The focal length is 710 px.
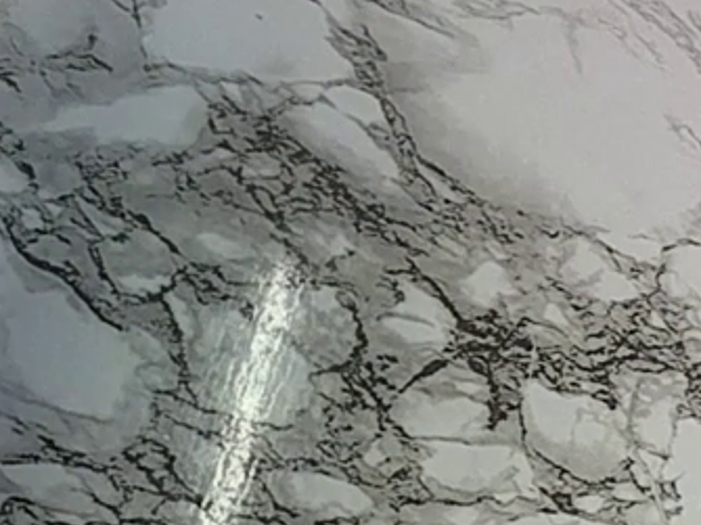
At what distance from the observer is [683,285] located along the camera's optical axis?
22.0cm

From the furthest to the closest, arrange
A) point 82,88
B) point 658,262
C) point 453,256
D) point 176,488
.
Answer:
point 658,262 → point 453,256 → point 82,88 → point 176,488

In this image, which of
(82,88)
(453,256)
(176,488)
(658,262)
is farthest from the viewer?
(658,262)

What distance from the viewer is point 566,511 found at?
181 mm

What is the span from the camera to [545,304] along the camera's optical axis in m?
0.197

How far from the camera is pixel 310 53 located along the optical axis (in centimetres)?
19.6

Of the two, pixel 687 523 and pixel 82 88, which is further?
pixel 687 523

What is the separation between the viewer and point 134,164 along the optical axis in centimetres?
16.8

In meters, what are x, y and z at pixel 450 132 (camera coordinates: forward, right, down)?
(0.204, 0.030, -0.038)

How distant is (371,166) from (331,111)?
19 mm

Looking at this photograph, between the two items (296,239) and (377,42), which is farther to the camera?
(377,42)

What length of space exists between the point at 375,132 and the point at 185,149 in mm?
53

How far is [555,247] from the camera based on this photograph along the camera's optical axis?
0.671ft

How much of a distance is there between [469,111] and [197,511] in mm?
136

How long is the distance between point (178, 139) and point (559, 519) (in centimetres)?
14.3

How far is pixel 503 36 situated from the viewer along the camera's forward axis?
0.735 ft

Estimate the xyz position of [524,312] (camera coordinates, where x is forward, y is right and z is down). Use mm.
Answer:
(194, 49, 14)

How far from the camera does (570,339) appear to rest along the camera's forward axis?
19.7 cm

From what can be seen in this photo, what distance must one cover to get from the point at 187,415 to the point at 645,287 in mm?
146

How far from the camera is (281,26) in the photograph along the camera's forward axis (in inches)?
7.69

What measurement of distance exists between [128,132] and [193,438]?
7.8 centimetres

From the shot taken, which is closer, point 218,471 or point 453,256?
point 218,471

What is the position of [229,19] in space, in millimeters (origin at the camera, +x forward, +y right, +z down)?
(190, -33, -69)
